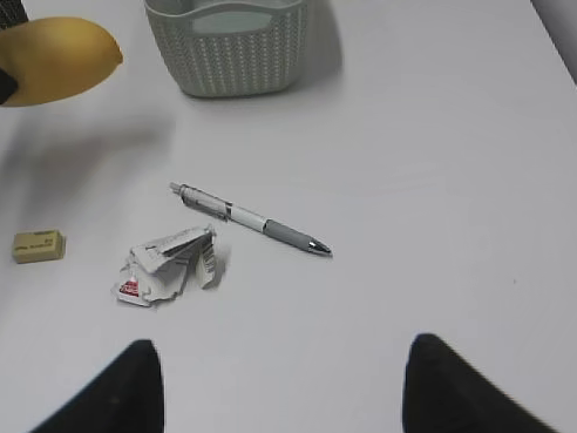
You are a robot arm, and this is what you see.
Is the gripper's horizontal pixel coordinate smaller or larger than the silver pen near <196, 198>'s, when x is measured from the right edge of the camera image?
Smaller.
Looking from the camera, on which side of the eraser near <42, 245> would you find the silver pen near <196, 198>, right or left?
Right.
